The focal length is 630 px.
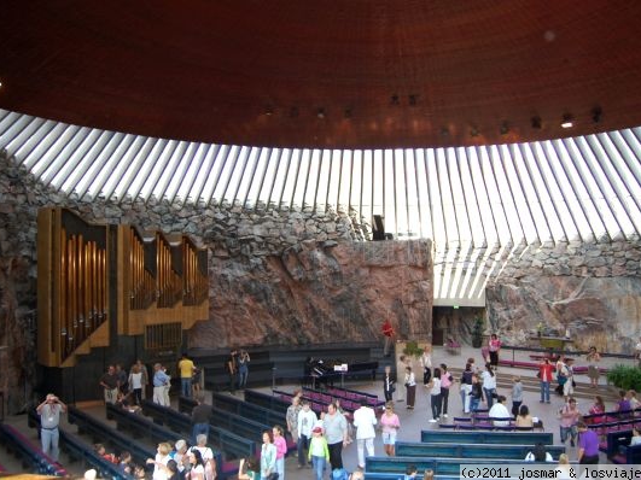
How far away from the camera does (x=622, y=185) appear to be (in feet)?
64.8

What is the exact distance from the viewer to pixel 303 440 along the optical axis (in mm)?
8928

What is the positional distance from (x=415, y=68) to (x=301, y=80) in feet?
6.83

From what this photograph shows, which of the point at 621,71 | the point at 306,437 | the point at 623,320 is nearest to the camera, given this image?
the point at 306,437

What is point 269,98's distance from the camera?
12294 millimetres

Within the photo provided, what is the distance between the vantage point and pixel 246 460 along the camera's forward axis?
21.8 feet

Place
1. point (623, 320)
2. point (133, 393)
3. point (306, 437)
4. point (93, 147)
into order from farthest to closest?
point (623, 320), point (93, 147), point (133, 393), point (306, 437)

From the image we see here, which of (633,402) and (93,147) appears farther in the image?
(93,147)

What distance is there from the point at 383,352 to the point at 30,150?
11.3m

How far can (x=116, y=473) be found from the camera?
7.03 meters

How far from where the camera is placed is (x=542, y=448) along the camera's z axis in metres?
7.53

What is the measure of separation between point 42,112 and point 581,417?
38.4 feet

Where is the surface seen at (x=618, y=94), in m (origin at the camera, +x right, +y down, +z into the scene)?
(5.63, -2.75, 11.73)

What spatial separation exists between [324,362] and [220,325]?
4.71 m

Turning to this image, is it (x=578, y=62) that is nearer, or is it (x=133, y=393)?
(x=578, y=62)

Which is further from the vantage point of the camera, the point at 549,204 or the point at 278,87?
the point at 549,204

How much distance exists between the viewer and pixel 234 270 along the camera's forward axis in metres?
20.2

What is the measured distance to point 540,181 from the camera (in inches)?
823

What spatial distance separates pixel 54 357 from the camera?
1258cm

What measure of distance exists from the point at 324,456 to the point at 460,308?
57.5 ft

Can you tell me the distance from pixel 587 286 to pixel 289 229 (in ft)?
35.6

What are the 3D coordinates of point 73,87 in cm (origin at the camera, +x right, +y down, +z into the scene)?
(-452, -279, 1151)

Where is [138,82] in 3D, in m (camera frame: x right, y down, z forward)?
(-3.29, -2.84, 11.37)
